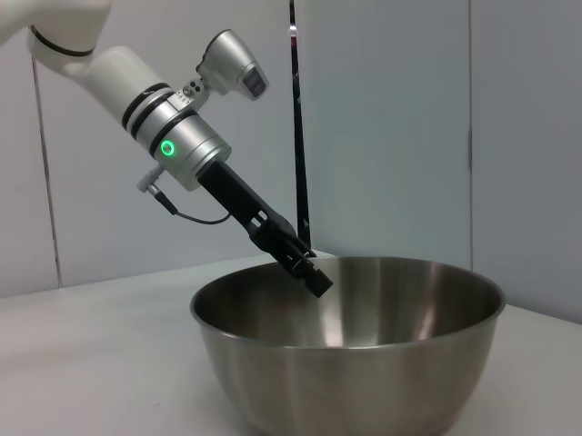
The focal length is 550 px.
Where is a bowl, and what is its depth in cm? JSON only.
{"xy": [378, 358], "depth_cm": 30.7}
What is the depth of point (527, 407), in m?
0.409
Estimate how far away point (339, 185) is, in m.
0.911
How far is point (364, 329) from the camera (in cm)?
50.8
